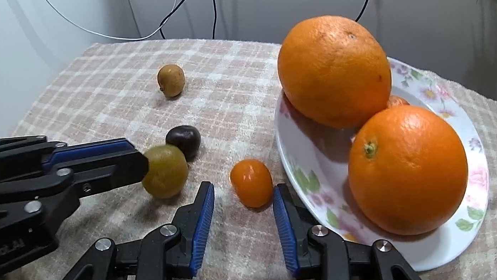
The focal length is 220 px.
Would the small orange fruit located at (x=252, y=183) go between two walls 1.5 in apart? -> yep
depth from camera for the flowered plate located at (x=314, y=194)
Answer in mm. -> I'd estimate 99 mm.
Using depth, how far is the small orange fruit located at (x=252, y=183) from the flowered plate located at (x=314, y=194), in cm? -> About 3.5 cm, straight-line.
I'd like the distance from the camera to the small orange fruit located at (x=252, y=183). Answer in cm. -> 11.9 cm from the camera.
